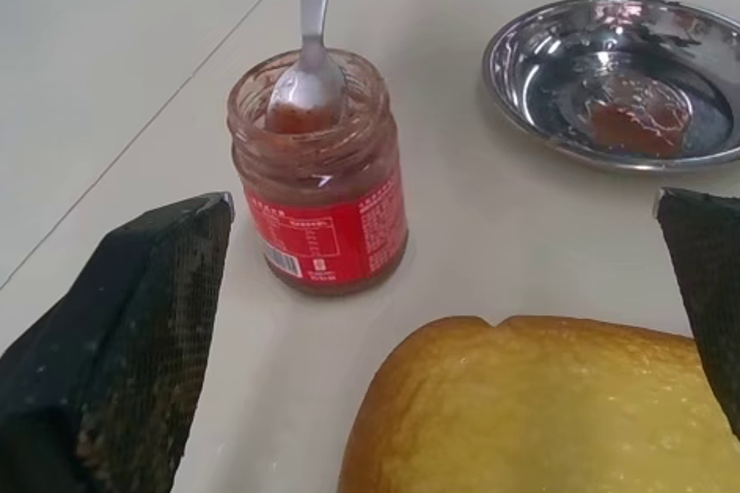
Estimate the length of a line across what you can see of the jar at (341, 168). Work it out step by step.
Physical span ≈ 5.4 cm
Opposite edges: (242, 183), (398, 161)
Apparent span = √((398 − 242)² + (183 − 161)²) = 158 px
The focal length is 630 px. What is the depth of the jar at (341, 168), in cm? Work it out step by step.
Distance = focal length × physical span / apparent span = 630 × 5.4 / 158 = 21.5 cm
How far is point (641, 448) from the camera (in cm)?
16.8
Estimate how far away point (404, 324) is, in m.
0.231
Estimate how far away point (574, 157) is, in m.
0.259
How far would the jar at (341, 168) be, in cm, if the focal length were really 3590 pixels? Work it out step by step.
Distance = focal length × physical span / apparent span = 3590 × 5.4 / 158 = 122.7 cm
